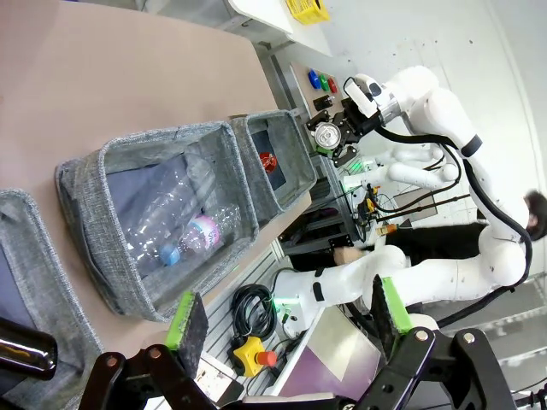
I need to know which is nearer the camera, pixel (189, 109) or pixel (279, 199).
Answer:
pixel (189, 109)
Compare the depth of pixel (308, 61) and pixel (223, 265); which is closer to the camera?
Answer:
pixel (223, 265)
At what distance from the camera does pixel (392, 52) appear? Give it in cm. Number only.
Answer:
280.9
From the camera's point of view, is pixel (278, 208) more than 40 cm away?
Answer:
yes
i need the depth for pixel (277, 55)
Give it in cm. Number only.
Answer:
330.6
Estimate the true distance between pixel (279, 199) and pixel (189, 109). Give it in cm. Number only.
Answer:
33.5
